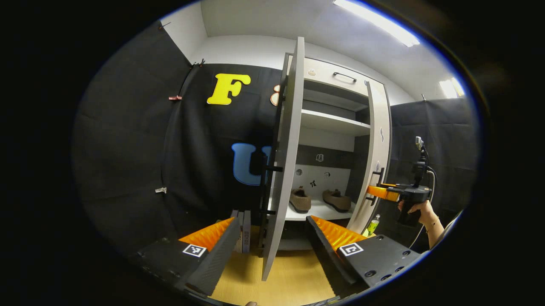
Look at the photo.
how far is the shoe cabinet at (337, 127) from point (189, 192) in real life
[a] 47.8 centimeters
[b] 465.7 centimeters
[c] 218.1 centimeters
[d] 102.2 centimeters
d

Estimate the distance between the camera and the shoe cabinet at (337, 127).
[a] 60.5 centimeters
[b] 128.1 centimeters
a

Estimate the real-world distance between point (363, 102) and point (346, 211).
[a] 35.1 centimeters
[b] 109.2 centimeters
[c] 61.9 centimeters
c

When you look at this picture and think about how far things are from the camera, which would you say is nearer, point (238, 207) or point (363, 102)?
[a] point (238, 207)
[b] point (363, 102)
b

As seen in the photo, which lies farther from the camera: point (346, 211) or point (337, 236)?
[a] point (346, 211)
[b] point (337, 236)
a

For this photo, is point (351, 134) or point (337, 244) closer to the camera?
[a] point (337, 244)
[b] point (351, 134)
a

